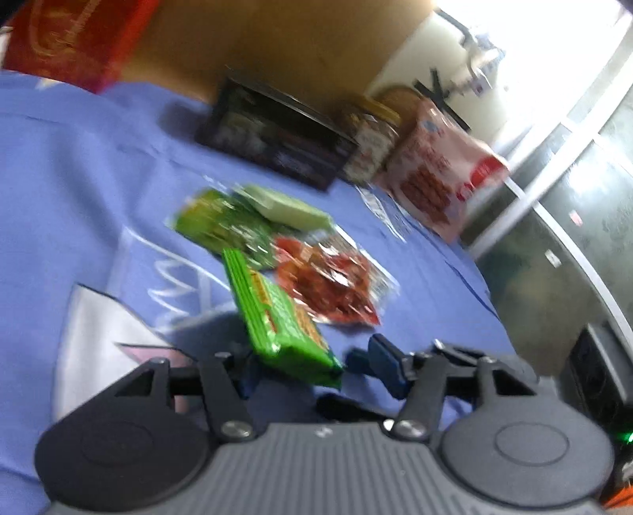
For the spot at x=512, y=87 versus the spot at x=192, y=128, closer to the camera is the spot at x=192, y=128.
The spot at x=296, y=482 sits 0.05 metres from the camera.
The estimated distance from the spot at x=192, y=128 to the spot at x=186, y=88 is 0.16 metres.
The spot at x=148, y=124 is more remote from the camera than the spot at x=346, y=444 by 0.19 metres.
The distance from the camera to the spot at x=186, y=88 comes out to 0.38 metres.
The spot at x=153, y=138 has a depth from the camera of 0.24 metres.
The distance separating the spot at x=346, y=444 and the spot at x=148, y=124 is roughly 0.34 metres.
